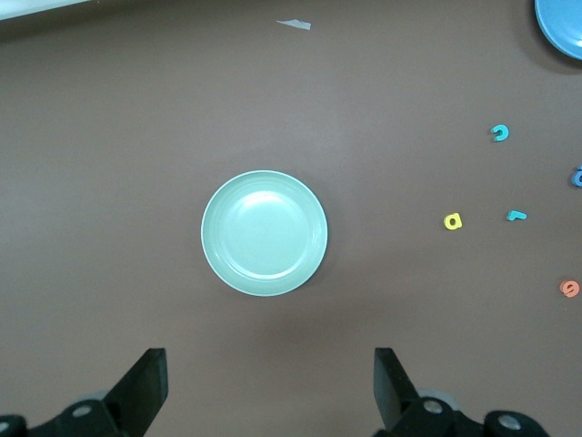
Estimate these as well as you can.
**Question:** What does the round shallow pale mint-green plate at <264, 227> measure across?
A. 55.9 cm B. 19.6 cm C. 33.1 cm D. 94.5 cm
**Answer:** B

